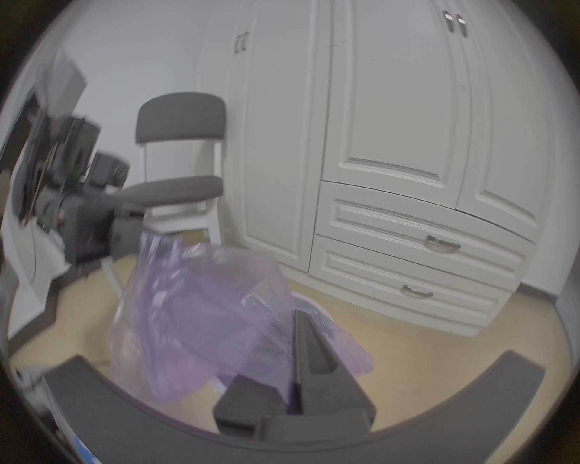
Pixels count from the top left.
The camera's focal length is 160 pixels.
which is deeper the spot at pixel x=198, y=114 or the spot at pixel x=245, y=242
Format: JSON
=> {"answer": "spot at pixel x=245, y=242"}
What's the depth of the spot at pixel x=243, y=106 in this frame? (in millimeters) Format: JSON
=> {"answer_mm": 507}
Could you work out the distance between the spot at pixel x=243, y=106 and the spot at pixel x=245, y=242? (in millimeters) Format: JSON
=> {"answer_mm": 610}
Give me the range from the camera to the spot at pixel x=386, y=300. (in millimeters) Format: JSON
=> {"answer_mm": 481}
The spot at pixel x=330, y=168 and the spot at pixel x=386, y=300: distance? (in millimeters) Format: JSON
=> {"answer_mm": 492}
